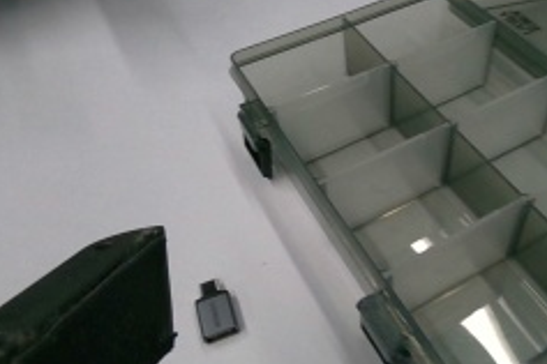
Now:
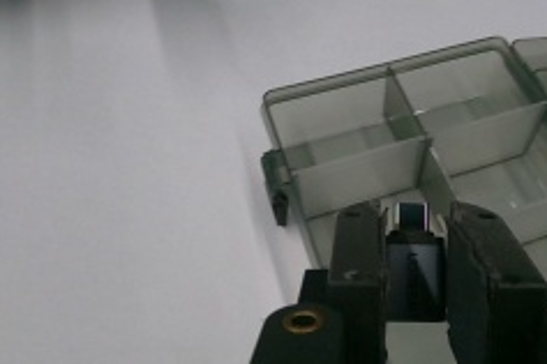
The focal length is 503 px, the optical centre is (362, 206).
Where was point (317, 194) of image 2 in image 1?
[297, 136]
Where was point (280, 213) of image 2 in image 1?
[264, 161]
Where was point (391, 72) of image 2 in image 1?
[348, 24]
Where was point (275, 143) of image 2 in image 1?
[250, 94]
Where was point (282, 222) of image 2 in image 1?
[268, 172]
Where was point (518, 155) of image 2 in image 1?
[479, 85]
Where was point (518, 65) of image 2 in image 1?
[463, 2]
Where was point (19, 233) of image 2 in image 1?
[5, 234]
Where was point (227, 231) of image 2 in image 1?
[215, 195]
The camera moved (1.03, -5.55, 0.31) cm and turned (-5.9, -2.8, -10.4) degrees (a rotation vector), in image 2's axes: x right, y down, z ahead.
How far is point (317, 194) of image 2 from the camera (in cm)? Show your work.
Match in image 1: (297, 136)
Lens distortion: small
Without the rotation = (297, 136) rotated by (5.9, 2.8, 10.4) degrees = (339, 74)
Parallax in y = 74 - 194 = -120 px
Pixels from centre = 74 - 206 = -132 px
Depth = (focal length * move down - pixels from centre * move ahead) / parallax = (503 * (-5.55) - (-132) * 0.31) / (-120) = (-2791.65 - (-40.92)) / (-120) = -2750.73 / (-120) = 22.9 cm
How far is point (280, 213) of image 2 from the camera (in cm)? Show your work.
Match in image 1: (264, 161)
Lens distortion: small
Without the rotation = (264, 161) rotated by (5.9, 2.8, 10.4) degrees = (302, 94)
Parallax in y = 94 - 213 = -119 px
Pixels from centre = 94 - 206 = -112 px
Depth = (focal length * move down - pixels from centre * move ahead) / parallax = (503 * (-5.55) - (-112) * 0.31) / (-119) = (-2791.65 - (-34.72)) / (-119) = -2756.93 / (-119) = 23.2 cm
